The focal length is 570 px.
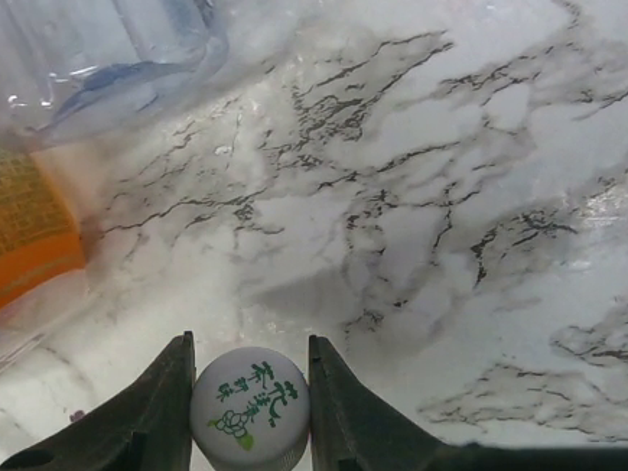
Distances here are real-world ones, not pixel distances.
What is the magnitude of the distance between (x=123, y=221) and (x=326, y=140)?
0.066m

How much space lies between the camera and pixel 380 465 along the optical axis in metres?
0.067

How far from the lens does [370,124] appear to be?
14.3 centimetres

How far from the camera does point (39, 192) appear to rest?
0.474 ft

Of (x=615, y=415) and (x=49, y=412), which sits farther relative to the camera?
(x=49, y=412)

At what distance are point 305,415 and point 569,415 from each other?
0.075 m

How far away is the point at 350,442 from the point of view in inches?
3.13

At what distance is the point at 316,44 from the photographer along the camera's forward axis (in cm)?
14.1

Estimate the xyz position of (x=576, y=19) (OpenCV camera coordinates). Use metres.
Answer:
(0.056, -0.046, 0.127)

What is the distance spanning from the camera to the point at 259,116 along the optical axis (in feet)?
0.487

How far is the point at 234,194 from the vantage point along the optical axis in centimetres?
15.6

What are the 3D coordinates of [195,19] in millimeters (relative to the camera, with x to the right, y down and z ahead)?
(-28, -50, 134)

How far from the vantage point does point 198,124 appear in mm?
153

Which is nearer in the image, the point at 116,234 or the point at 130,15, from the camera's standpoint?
the point at 130,15

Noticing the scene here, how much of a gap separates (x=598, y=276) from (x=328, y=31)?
3.47 inches

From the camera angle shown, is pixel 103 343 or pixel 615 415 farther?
pixel 103 343

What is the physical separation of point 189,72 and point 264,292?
63 mm

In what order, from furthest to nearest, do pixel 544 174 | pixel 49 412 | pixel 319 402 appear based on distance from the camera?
pixel 49 412 > pixel 544 174 > pixel 319 402

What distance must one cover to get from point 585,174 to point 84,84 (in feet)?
0.371

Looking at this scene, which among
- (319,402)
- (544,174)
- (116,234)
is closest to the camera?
(319,402)

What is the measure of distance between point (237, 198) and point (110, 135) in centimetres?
4.1

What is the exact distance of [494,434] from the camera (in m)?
0.158

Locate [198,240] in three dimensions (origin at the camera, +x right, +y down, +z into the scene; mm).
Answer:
(-34, 2, 162)
